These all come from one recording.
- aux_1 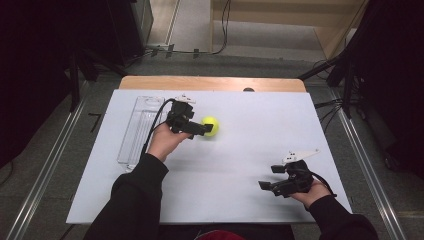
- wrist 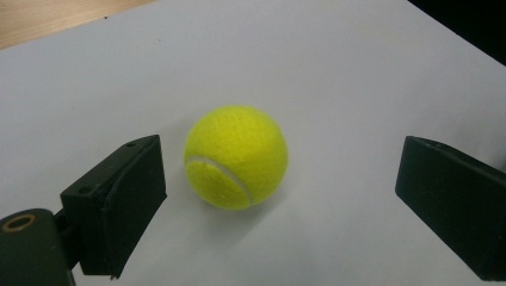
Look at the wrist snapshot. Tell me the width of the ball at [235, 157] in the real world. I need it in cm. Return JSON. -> {"value_cm": 6.1}
